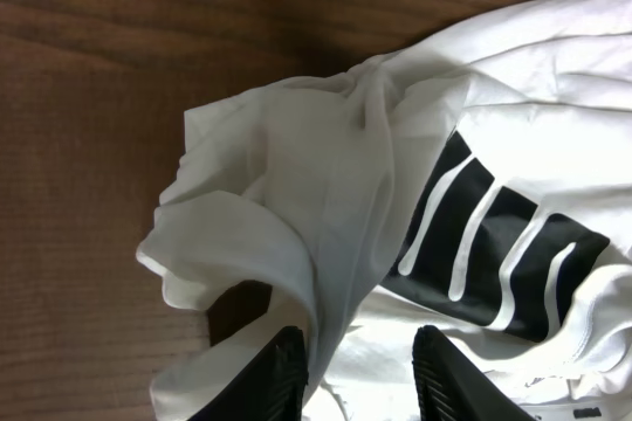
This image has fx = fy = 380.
### To aim the TCP right at the white garment near (577, 87), is that up or down in the image? Answer in JSON.
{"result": "up"}

### How far is the white garment near (577, 87) displaced sideways from the gripper fingers, in inches? Answer in JSON. Count right as positive.
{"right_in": 4.7}

### Compute the depth of the white garment near (577, 87) in camera coordinates. [inches] Answer in JSON.
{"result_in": 8.2}

